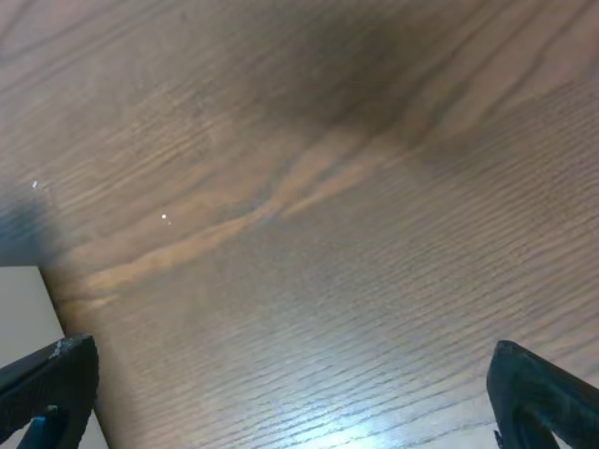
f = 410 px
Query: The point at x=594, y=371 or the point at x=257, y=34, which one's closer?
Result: the point at x=594, y=371
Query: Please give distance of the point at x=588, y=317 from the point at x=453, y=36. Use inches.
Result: 7.4 in
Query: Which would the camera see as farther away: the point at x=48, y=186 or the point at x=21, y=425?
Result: the point at x=48, y=186
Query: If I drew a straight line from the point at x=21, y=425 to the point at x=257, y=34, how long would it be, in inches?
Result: 11.1 in
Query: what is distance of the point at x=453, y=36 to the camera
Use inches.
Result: 10.3 in
